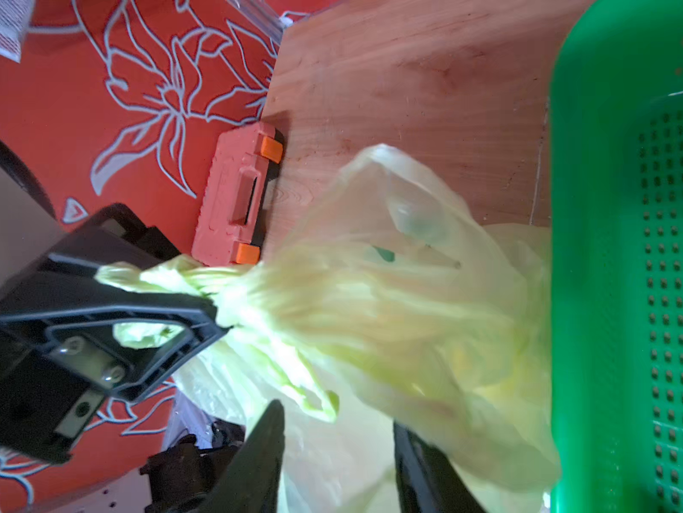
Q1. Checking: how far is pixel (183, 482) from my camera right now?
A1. 0.374 m from the camera.

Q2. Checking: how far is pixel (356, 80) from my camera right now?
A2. 0.451 m from the camera.

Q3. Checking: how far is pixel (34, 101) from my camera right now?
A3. 0.438 m from the camera.

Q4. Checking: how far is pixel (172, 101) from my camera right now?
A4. 0.565 m from the camera.

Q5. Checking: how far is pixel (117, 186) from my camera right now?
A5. 0.536 m from the camera.

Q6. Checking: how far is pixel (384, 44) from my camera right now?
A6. 0.421 m from the camera.

